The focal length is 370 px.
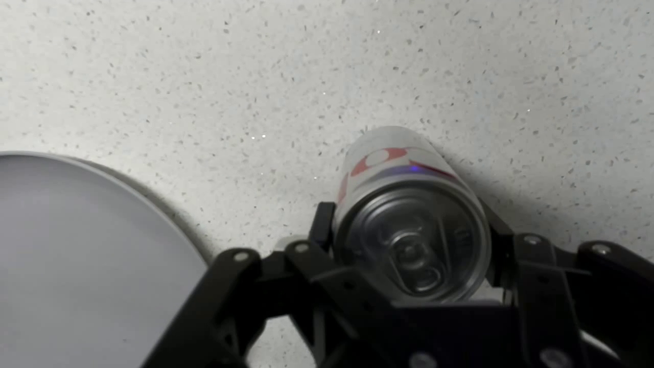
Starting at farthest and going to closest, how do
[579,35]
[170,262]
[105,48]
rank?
[170,262], [105,48], [579,35]

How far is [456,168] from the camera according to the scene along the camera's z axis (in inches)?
8.81

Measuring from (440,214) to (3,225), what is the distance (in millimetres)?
316

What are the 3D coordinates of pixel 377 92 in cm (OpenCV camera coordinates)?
(2.8, -5.1, 21.7)

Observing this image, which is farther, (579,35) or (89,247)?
(89,247)

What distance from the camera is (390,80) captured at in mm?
214

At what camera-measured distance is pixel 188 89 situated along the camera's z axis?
232mm

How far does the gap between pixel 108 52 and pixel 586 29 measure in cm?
27.4

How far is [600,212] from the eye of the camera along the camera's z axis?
219 millimetres

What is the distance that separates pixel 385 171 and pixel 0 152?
0.840ft

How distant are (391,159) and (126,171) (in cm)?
19.2

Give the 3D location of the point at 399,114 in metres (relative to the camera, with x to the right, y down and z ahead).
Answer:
(0.041, -0.038, 0.219)

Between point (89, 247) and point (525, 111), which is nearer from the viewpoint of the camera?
point (525, 111)

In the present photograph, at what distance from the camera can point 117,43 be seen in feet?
0.75

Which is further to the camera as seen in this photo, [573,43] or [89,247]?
[89,247]

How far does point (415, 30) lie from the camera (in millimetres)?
205

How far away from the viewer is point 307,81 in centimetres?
22.1

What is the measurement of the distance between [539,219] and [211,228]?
8.30 inches

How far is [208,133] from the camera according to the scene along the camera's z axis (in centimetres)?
23.8

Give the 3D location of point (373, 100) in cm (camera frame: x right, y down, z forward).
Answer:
(2.5, -4.6, 21.9)

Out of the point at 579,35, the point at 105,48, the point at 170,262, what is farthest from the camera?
the point at 170,262

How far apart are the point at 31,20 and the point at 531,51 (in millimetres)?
298

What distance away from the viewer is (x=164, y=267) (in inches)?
10.52
